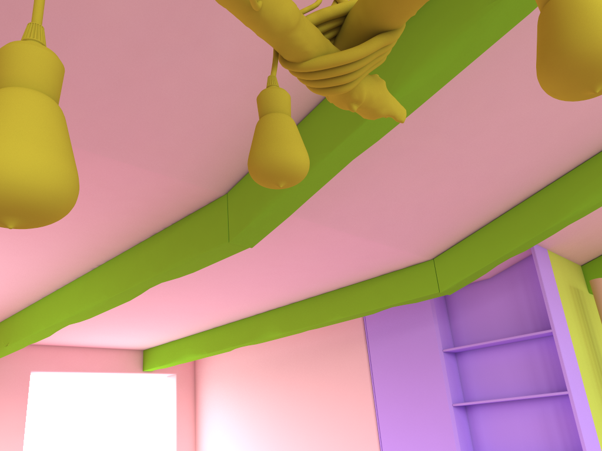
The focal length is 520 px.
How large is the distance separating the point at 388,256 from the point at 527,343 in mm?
1579

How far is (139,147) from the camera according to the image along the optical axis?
2253 millimetres

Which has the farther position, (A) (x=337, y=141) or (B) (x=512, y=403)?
(B) (x=512, y=403)

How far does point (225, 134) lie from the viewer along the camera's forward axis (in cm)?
233

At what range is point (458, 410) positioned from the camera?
4.61 meters

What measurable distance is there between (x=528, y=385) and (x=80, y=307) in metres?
3.61

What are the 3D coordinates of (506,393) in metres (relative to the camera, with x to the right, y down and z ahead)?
(1.77, 1.40, 4.48)

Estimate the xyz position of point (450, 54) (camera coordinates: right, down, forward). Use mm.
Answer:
(553, -656, 1927)

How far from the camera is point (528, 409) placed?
433 cm

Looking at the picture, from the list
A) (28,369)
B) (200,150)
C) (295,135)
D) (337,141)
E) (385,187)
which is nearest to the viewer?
(295,135)

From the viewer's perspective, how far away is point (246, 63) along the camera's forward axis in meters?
2.04

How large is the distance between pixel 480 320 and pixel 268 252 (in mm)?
2309

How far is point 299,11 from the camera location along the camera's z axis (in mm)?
861

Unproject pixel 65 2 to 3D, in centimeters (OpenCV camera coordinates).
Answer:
(-75, -73, 165)

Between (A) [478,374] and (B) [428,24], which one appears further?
(A) [478,374]

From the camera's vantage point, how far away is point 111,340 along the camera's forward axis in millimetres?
6011

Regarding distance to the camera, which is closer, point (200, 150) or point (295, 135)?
point (295, 135)

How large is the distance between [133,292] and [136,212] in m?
0.71

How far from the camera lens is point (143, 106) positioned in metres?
2.08

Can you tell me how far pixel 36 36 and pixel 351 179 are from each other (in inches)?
96.3

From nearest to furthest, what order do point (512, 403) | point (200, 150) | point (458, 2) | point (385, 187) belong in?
1. point (458, 2)
2. point (200, 150)
3. point (385, 187)
4. point (512, 403)

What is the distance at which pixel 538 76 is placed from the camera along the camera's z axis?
603 mm

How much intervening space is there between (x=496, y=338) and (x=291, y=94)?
337 centimetres
